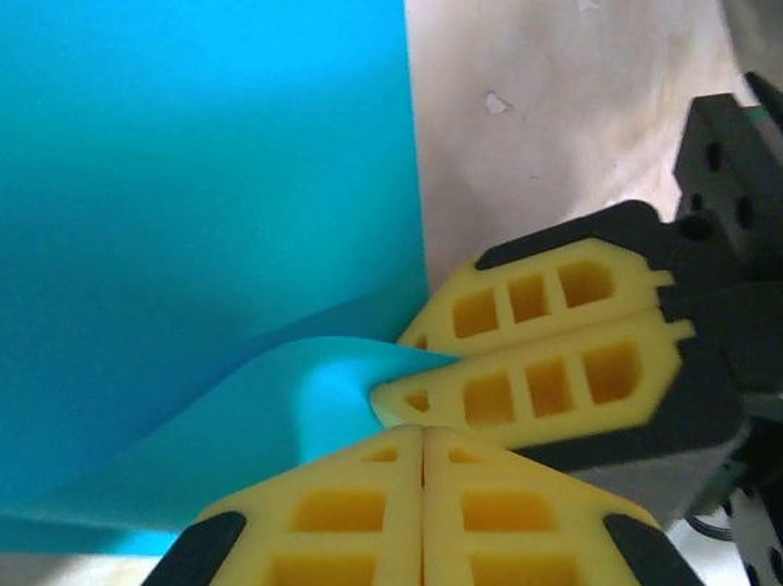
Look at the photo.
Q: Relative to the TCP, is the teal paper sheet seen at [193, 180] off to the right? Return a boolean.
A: false
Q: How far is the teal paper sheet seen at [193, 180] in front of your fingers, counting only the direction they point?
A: roughly 0.6 in
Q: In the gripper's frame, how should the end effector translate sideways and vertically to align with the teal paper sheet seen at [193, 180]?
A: 1.4 in to the left; 1.7 in up
